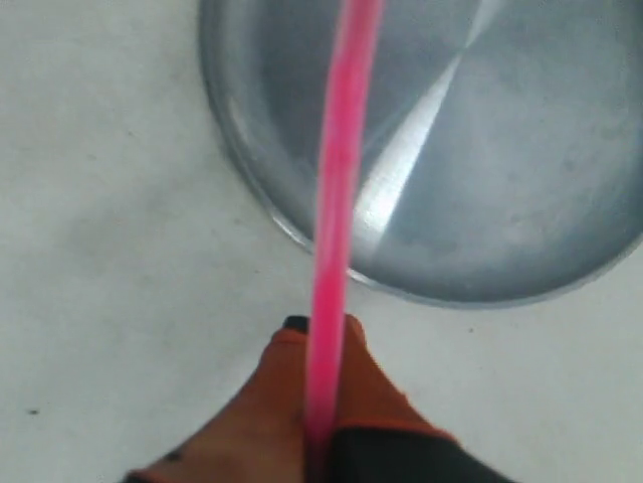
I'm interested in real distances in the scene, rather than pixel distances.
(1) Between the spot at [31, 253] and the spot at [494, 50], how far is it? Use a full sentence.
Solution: The direct distance between the spot at [494, 50] and the spot at [31, 253] works out to 23.5 centimeters.
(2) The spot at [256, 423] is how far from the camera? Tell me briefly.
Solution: The spot at [256, 423] sits 7.2 centimeters from the camera.
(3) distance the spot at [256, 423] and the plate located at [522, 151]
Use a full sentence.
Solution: Between the spot at [256, 423] and the plate located at [522, 151], the distance is 21.6 centimeters.
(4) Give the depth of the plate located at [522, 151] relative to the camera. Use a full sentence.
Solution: Looking through the camera, the plate located at [522, 151] is about 24.7 centimeters away.
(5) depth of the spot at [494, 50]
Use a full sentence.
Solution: In camera coordinates, the spot at [494, 50] has a depth of 25.4 centimeters.
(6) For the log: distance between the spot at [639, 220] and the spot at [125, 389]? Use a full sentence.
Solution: The spot at [639, 220] and the spot at [125, 389] are 24.7 centimeters apart.
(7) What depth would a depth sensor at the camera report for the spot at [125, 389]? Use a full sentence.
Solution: Measured from the camera, the spot at [125, 389] is 20.4 centimeters away.
